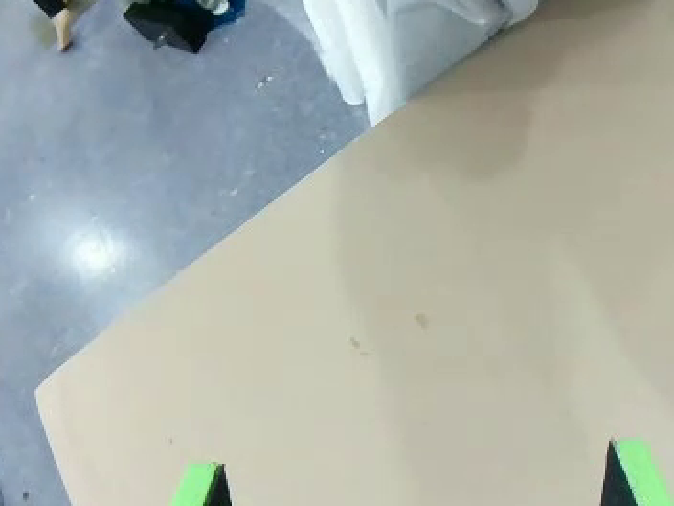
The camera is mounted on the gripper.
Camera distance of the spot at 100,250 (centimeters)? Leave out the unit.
188.7

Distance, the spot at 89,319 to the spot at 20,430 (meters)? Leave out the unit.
0.380

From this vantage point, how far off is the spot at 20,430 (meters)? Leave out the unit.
1.753

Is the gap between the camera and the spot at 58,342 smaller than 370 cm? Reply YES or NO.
YES

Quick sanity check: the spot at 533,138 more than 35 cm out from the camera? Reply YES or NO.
YES

